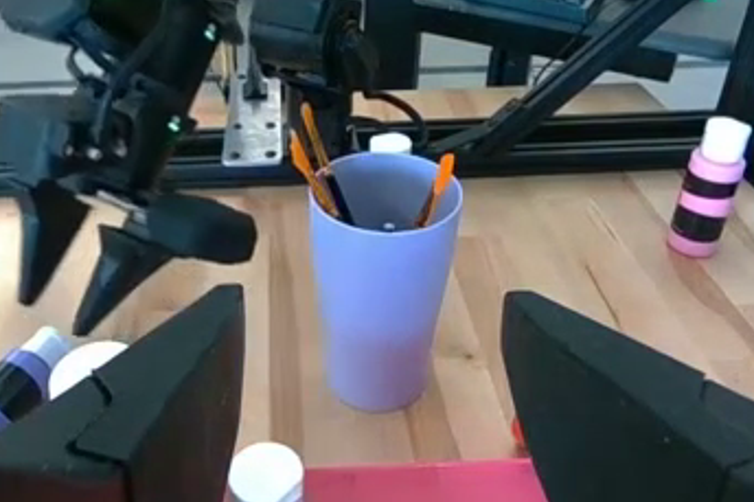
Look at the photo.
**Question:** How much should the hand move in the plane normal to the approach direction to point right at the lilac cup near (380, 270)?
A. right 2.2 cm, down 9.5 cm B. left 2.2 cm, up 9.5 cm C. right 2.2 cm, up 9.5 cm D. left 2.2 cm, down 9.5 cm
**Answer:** A

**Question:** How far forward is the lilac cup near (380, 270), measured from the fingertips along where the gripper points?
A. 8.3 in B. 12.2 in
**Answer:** A

